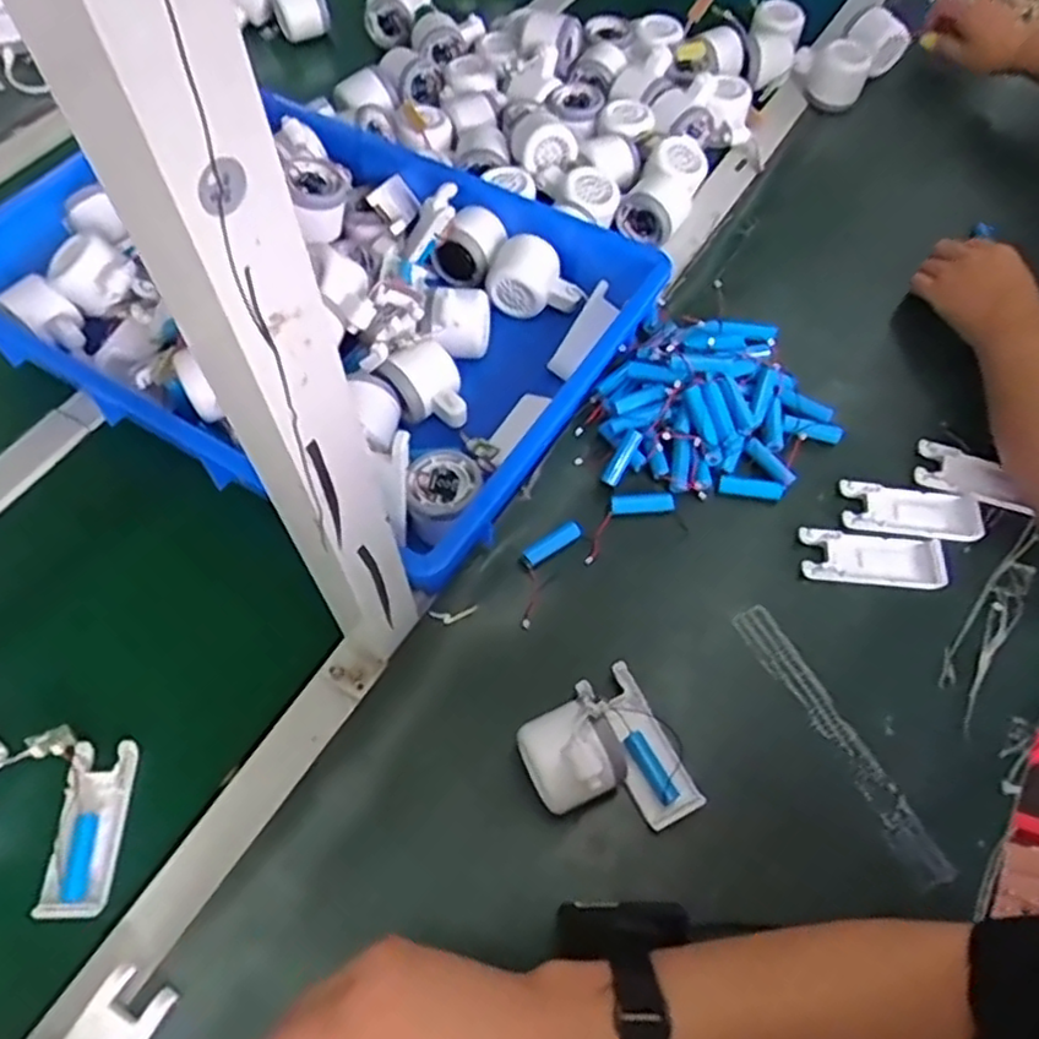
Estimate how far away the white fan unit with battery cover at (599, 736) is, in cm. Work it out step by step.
Edges: (576, 683), (663, 830)
Real size ~ 10.6 cm
Size in pixels = sqrt((663 - 576)**2 + (830 - 683)**2) = 171 px
Focal length ~ 770 px
Distance = focal length * real size / size in pixels = 770 * 10.6 / 171 = 47.7 cm
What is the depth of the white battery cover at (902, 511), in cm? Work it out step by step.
Edges: (842, 512), (984, 528)
Real size ~ 11.2 cm
Size in pixels = sqrt((984 - 842)**2 + (528 - 512)**2) = 143 px
Distance = focal length * real size / size in pixels = 770 * 11.2 / 143 = 60.3 cm
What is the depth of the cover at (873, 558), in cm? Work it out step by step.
Edges: (802, 561), (947, 574)
Real size ~ 11.0 cm
Size in pixels = sqrt((947 - 802)**2 + (574 - 561)**2) = 146 px
Distance = focal length * real size / size in pixels = 770 * 11.0 / 146 = 58.0 cm
